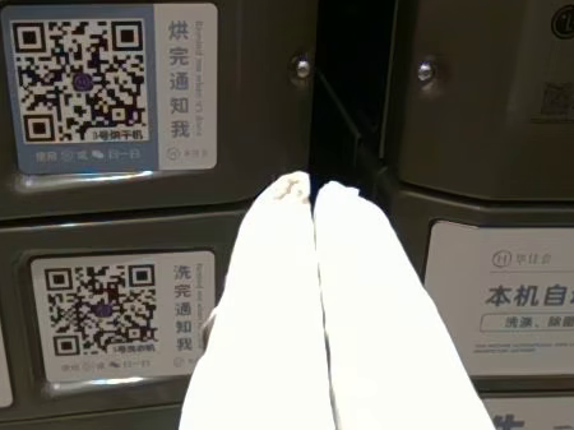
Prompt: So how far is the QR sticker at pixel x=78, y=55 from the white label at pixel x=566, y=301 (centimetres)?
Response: Approximately 31.1 centimeters

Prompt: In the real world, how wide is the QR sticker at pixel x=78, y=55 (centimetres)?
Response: Approximately 6.3 centimeters

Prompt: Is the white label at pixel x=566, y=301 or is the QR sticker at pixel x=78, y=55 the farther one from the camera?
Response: The white label

